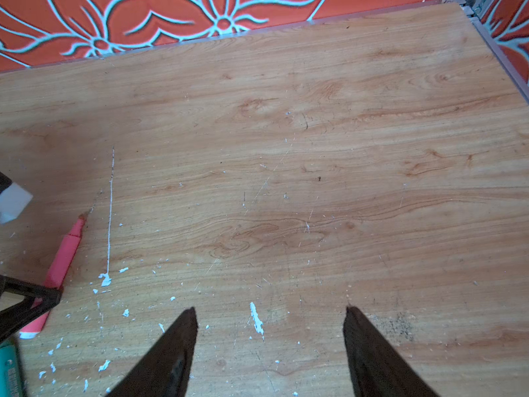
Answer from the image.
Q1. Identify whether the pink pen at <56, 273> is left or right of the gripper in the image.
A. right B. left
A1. B

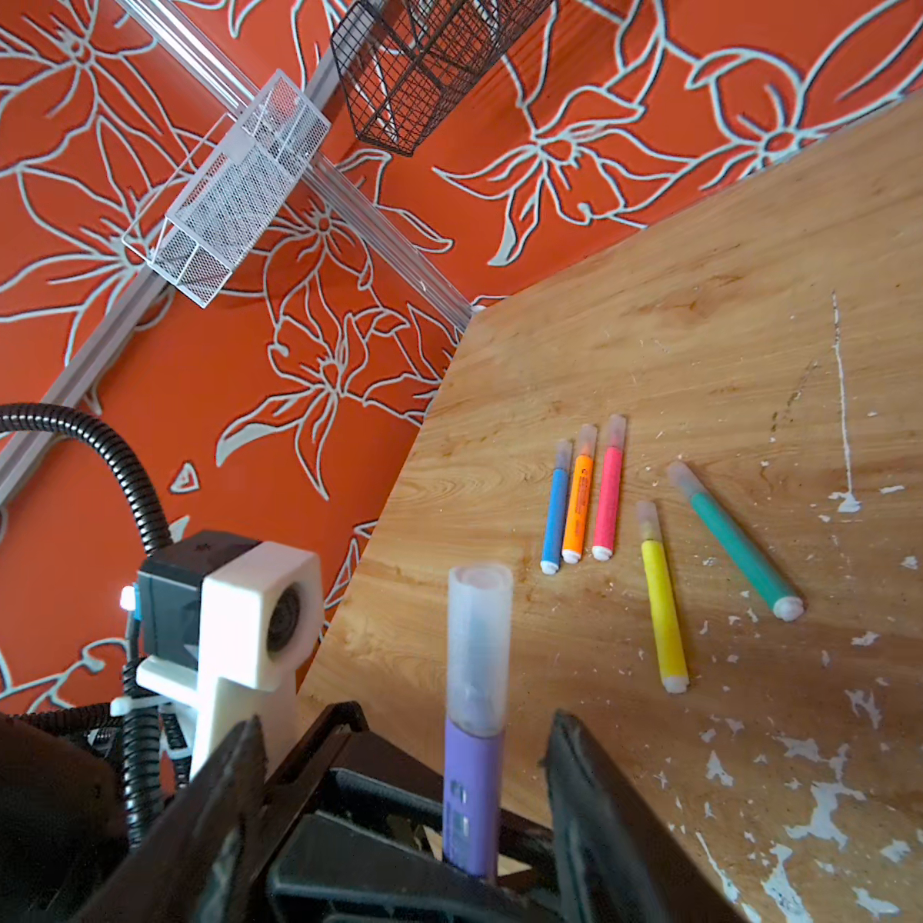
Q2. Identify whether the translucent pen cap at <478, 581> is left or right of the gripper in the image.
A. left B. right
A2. B

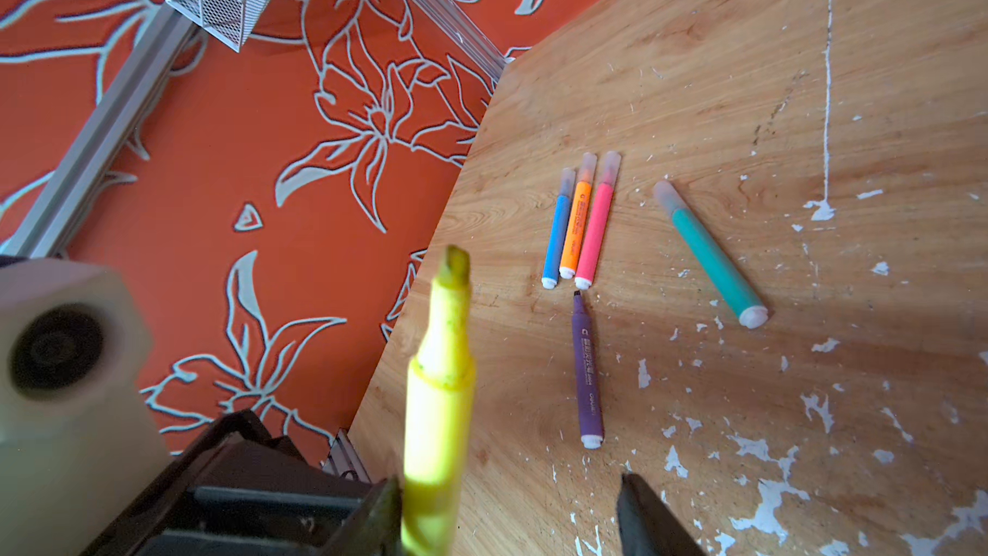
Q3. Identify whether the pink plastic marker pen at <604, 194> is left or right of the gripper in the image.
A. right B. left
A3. A

